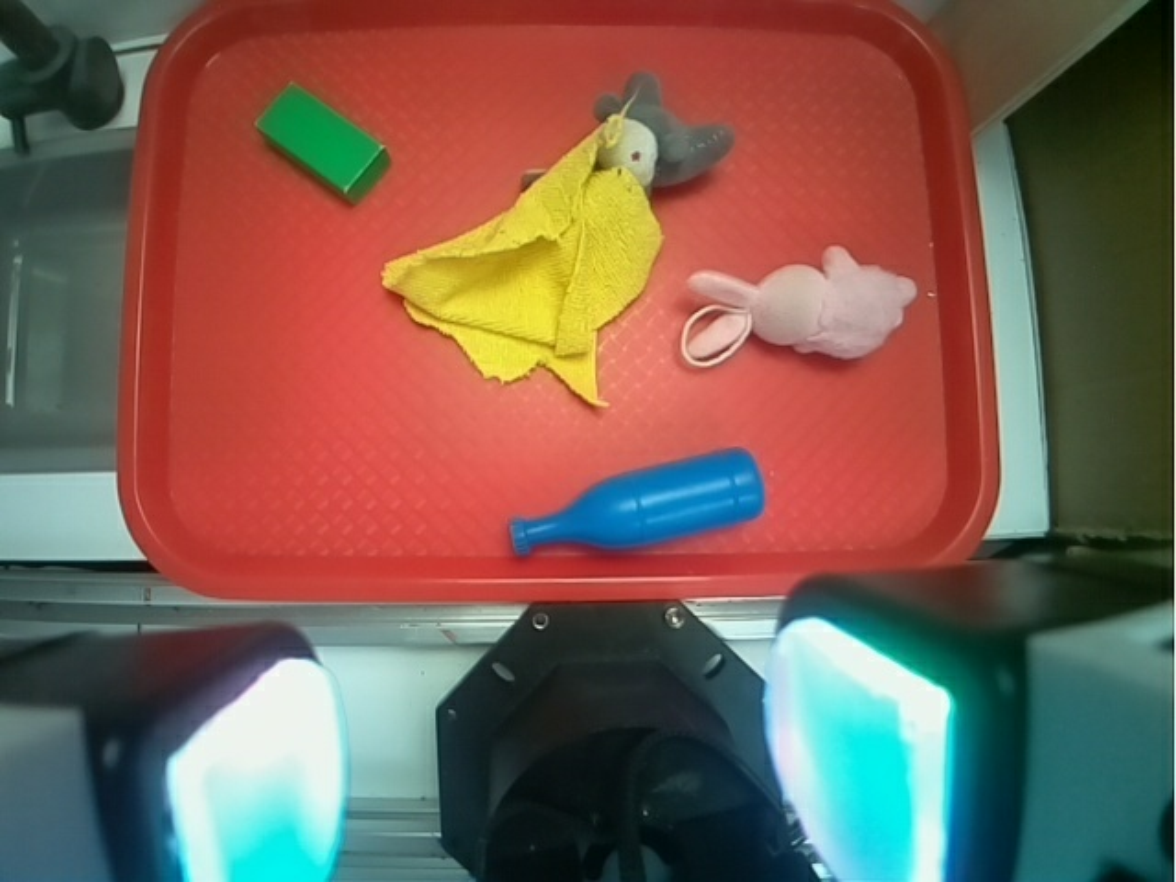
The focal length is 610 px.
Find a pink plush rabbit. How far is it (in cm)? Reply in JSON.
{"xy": [809, 305], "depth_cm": 25.9}
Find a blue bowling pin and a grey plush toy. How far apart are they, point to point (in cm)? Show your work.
Blue bowling pin: pixel (644, 502), depth ≈ 25.5 cm
Grey plush toy: pixel (671, 133), depth ≈ 25.4 cm
Difference across the image ≈ 15.8 cm
Depth difference = 25.5 − 25.4 = 0.1 cm
Straight-line distance = √(difference across the image² + depth difference²) = √(15.8² + 0.1²) = 15.8 cm
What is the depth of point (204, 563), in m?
0.271
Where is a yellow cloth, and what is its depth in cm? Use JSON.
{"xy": [533, 276], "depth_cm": 26.6}
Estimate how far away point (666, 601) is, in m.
0.268
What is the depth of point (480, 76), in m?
0.292
